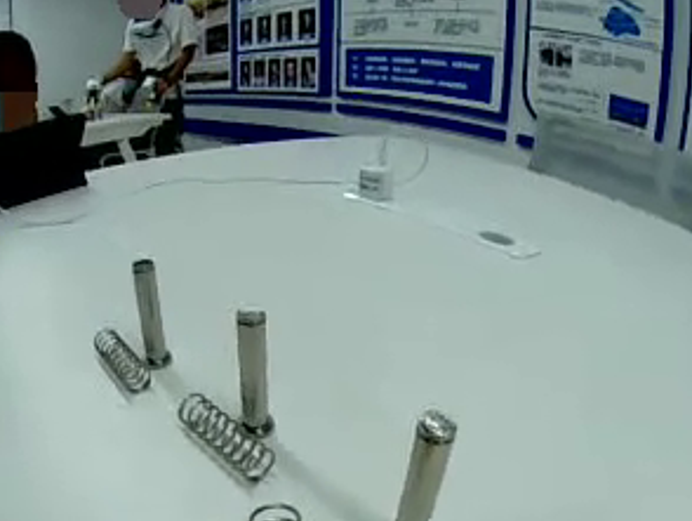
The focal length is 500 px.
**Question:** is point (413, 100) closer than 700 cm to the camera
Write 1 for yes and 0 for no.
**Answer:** 1

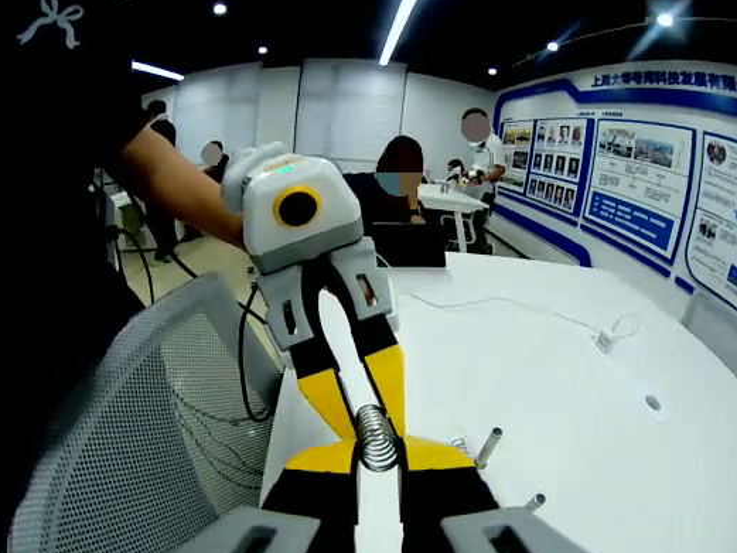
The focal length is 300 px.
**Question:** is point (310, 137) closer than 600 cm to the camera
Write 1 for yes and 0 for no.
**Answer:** 1

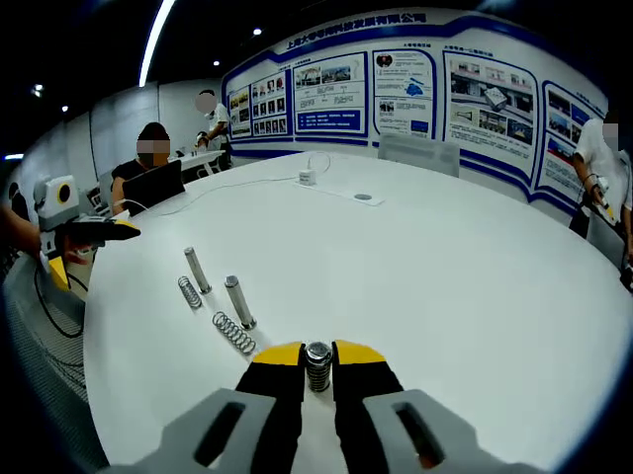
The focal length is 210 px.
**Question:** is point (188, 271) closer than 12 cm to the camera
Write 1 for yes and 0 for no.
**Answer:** 0

